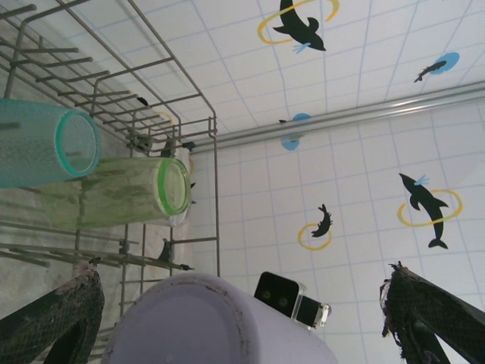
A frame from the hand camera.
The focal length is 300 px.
Picture this frame reflected across its horizontal center line. On which side of the translucent teal tumbler at 38,145, right or left, does the translucent lime green tumbler at 114,190 land?
Answer:
Right.
Cropping steadily from the left border, which object starts losing pixels first: the translucent teal tumbler at 38,145 or the translucent lime green tumbler at 114,190?
Answer:
The translucent teal tumbler.
